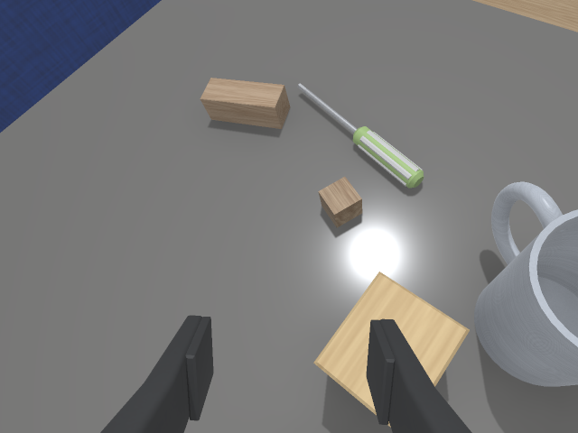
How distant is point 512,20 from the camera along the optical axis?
353 mm

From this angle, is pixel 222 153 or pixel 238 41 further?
pixel 238 41

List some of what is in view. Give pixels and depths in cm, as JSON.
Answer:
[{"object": "mug", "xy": [518, 298], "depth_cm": 17.3}, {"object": "screwdriver", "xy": [377, 148], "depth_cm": 29.9}, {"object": "block", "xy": [413, 320], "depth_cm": 18.4}]

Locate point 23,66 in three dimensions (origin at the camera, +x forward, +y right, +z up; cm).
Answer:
(44.7, -31.7, 17.9)

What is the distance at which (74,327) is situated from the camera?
0.298 meters

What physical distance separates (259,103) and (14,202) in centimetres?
26.3

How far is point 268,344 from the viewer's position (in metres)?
0.264

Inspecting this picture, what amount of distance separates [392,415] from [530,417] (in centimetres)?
18.7

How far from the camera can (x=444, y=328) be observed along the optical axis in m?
0.180

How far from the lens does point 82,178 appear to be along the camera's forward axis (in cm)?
36.8

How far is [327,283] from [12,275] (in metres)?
0.279

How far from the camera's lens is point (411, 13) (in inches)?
15.06

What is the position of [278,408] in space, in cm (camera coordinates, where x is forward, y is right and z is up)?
(24.4, -0.7, -12.5)

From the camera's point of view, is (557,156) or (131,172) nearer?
(557,156)

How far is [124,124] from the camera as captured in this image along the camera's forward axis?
1.281ft

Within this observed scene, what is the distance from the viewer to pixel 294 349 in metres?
0.259

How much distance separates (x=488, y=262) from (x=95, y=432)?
11.66 inches

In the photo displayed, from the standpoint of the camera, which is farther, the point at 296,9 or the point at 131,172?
the point at 296,9
